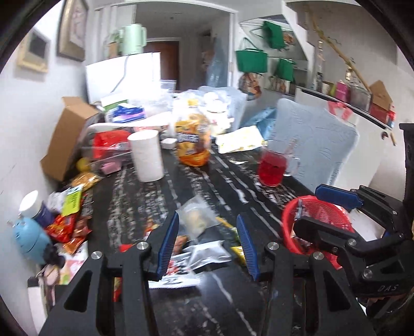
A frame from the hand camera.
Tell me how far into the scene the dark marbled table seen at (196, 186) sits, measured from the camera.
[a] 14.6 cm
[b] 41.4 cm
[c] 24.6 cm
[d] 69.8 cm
b
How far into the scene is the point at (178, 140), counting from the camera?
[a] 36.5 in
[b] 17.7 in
b
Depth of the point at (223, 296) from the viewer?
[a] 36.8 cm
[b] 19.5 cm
b
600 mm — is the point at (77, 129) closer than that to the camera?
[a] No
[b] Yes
b
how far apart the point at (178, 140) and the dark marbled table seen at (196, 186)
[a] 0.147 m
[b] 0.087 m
a
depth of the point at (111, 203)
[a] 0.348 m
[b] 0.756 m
a
